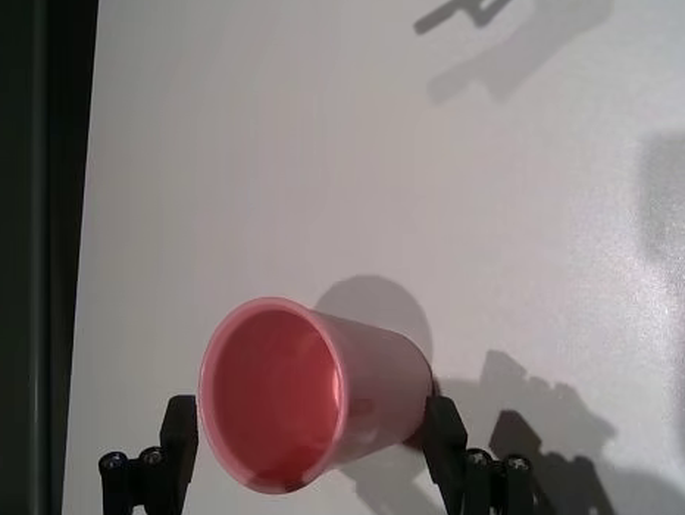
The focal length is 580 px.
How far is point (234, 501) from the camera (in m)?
0.305
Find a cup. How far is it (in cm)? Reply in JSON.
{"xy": [306, 390], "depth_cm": 24.4}
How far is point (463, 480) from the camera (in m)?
0.142
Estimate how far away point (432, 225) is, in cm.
25.4
